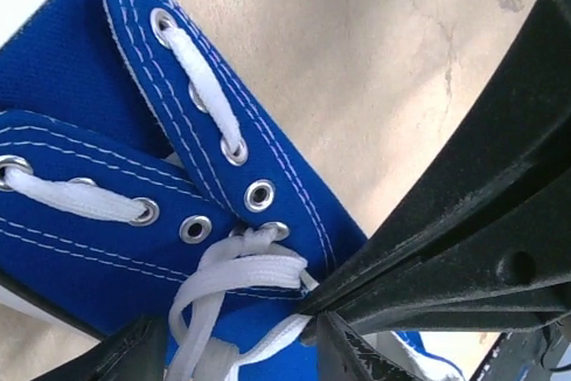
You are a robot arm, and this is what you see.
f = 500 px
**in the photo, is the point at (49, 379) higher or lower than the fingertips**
lower

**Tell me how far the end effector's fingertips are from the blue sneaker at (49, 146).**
72 mm

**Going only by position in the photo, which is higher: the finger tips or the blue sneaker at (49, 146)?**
the blue sneaker at (49, 146)

